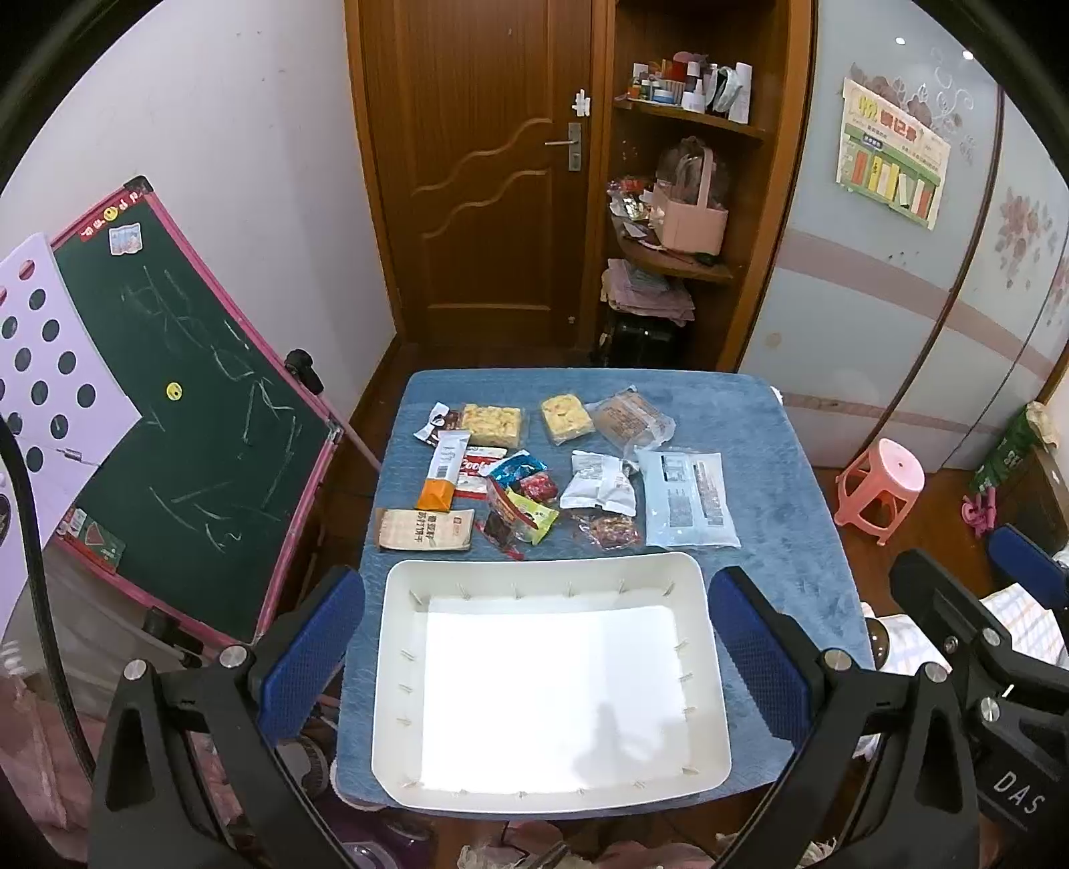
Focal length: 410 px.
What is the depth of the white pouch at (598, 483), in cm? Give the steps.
Physical size ≈ 7.8 cm
Opposite edges: (570, 480), (633, 487)
Size in pixels = sqrt((633 - 570)^2 + (487 - 480)^2) = 63 px
Distance from the camera = focal length * physical size / size in pixels = 410 * 7.8 / 63 = 50.8 cm
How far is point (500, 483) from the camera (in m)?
0.530
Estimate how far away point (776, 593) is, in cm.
43.7
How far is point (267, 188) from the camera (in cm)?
75.2
